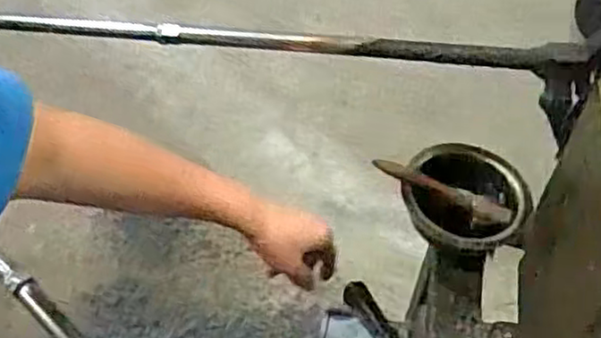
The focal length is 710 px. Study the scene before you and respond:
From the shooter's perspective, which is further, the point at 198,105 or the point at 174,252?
the point at 198,105

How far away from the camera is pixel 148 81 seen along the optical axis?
6.207 feet

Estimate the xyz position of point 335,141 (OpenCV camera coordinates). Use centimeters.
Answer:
(9.4, -7.2, 186.1)

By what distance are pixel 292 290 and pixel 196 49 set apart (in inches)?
30.76

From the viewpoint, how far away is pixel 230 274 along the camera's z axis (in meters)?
1.576

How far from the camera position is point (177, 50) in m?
1.955

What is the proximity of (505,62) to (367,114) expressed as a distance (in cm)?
132.2

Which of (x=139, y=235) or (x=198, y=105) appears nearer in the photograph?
(x=139, y=235)

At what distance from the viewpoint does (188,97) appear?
190.6 cm

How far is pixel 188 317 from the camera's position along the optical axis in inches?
58.43

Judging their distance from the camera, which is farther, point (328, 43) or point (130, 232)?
point (130, 232)

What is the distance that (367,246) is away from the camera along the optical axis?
64.57 inches

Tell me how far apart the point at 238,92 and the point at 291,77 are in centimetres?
15.7

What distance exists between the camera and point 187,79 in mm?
1935

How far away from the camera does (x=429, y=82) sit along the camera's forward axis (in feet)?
6.325

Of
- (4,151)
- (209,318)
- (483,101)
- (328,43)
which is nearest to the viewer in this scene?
(4,151)

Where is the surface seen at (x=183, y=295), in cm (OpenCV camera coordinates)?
(-25.2, 27.3, 153.9)

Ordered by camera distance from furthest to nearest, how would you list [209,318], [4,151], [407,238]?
[407,238] > [209,318] > [4,151]

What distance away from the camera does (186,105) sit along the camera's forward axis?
1892mm

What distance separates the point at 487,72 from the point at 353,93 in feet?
1.234

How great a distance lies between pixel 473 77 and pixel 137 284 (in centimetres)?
101.4

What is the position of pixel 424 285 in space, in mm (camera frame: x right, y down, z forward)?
(132, 124, 753)

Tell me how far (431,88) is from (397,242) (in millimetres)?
509
